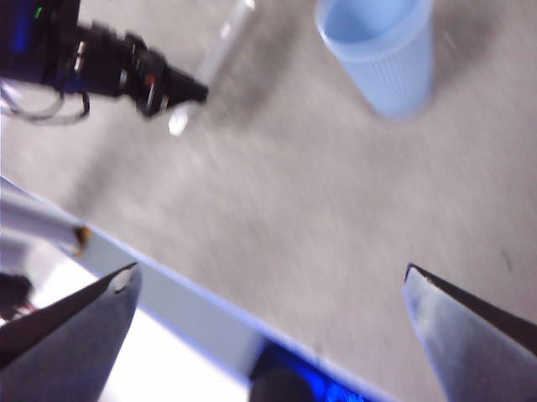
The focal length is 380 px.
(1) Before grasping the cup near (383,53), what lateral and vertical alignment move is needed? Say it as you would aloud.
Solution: seventy-four millimetres right, then seventy-two millimetres up
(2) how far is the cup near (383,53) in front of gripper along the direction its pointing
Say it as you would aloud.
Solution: one hundred sixty-two millimetres
